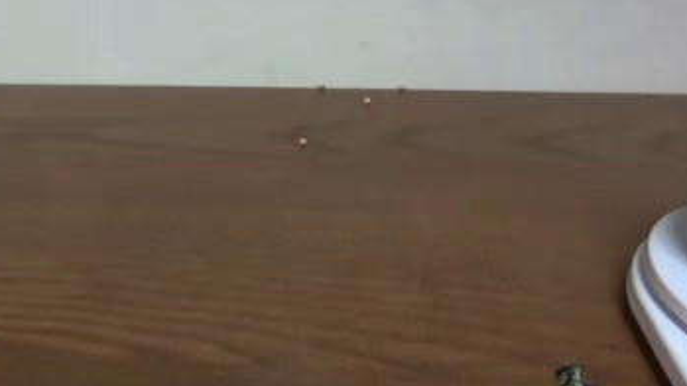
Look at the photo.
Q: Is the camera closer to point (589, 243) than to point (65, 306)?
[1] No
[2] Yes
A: [1]
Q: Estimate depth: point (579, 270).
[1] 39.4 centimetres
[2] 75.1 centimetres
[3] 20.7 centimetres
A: [1]
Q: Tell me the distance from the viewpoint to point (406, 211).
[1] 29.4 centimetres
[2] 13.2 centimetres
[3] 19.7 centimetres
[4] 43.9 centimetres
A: [4]
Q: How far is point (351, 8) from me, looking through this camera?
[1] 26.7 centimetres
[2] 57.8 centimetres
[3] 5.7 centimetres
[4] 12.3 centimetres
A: [2]
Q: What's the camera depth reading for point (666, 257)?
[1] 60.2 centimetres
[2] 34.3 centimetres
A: [2]
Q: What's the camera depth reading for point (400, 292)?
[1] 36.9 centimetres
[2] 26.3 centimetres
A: [1]
